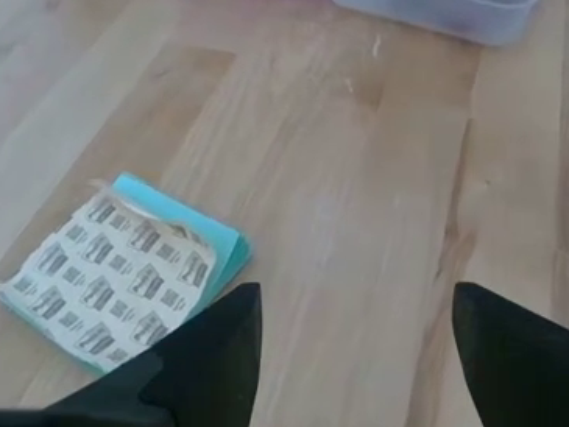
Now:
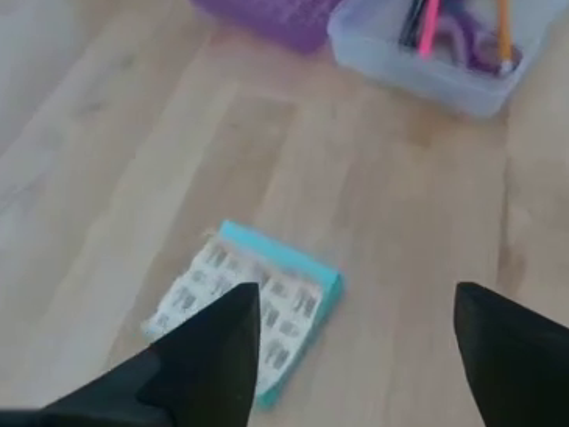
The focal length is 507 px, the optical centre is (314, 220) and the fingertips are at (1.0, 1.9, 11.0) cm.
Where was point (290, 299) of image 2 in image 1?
[179, 265]
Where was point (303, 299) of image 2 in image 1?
[193, 266]
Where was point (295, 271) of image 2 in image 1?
[187, 232]
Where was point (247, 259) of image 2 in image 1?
[136, 216]
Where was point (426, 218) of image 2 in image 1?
[363, 183]
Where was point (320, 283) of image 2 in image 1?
[216, 247]
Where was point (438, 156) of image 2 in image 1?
[388, 116]
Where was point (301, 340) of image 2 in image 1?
[186, 313]
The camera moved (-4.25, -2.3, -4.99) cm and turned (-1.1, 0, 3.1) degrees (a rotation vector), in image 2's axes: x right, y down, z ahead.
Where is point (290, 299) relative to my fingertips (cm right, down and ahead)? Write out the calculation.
Match in image 1: (179, 265)
Lens distortion: small
Corrected for the turn = (179, 265) rotated by (1.1, 0, -3.1) degrees = (182, 262)
Shift in x = 182 - 290 = -108 px
Pixels from centre = 182 - 314 = -132 px
Depth = (focal length · move right - pixels from centre · move ahead) / shift = (507 · (-4.25) - (-132) · (-4.99)) / (-108) = (-2154.75 - 658.68) / (-108) = -2813.43 / (-108) = 26.1 cm
Right of the camera = (x - centre x) · depth / focal length = (290 - 314) · 26.1 / 507 = -1.2 cm
Down from the camera = (y - centre y) · depth / focal length = (299 - 220) · 26.1 / 507 = 4.1 cm
From the fingertips = (right, down, depth) - fingertips = (-1.2, 4.1, 26.1) - (1.0, 1.9, 11.0) = (-2.2, 2.2, 15.1) cm
Would the fingertips close on that exact spot? no
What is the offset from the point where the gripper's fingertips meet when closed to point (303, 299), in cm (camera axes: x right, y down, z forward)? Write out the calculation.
Match in image 1: (193, 266)
Lens distortion: small
Corrected for the turn = (193, 266) rotated by (1.1, 0, -3.1) degrees = (196, 263)
Shift in x = 196 - 303 = -107 px
Pixels from centre = 196 - 314 = -118 px
Depth = (focal length · move right - pixels from centre · move ahead) / shift = (507 · (-4.25) - (-118) · (-4.99)) / (-107) = (-2154.75 - 588.82) / (-107) = -2743.57 / (-107) = 25.6 cm
Right of the camera = (x - centre x) · depth / focal length = (303 - 314) · 25.6 / 507 = -0.6 cm
Down from the camera = (y - centre y) · depth / focal length = (299 - 220) · 25.6 / 507 = 4.0 cm
From the fingertips = (right, down, depth) - fingertips = (-0.6, 4.0, 25.6) - (1.0, 1.9, 11.0) = (-1.6, 2.1, 14.6) cm
Would the fingertips close on that exact spot? no
